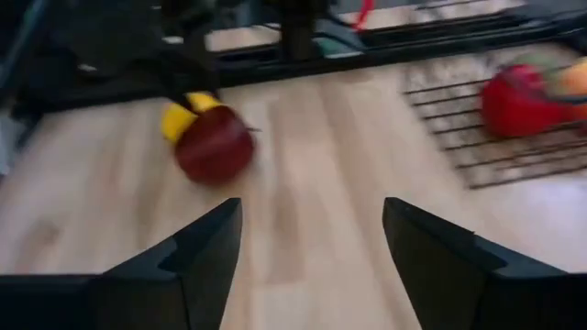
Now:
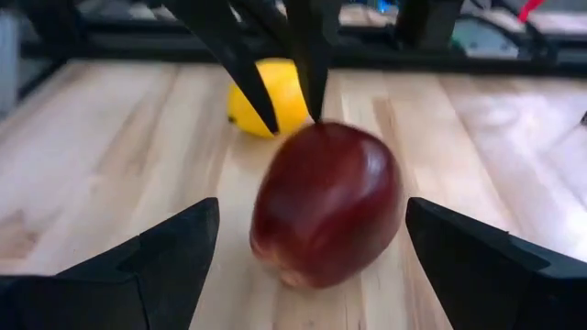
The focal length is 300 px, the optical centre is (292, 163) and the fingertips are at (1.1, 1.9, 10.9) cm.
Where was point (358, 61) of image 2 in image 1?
[256, 77]
